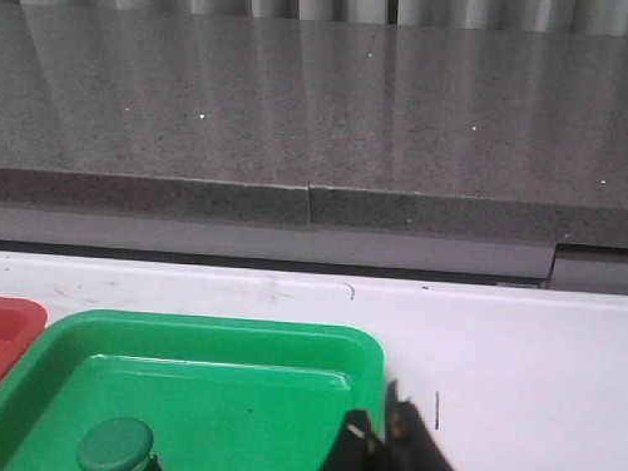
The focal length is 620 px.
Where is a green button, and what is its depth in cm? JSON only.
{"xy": [114, 450], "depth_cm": 31.9}
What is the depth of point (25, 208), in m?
0.59
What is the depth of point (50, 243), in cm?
62.2
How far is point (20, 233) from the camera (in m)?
0.62
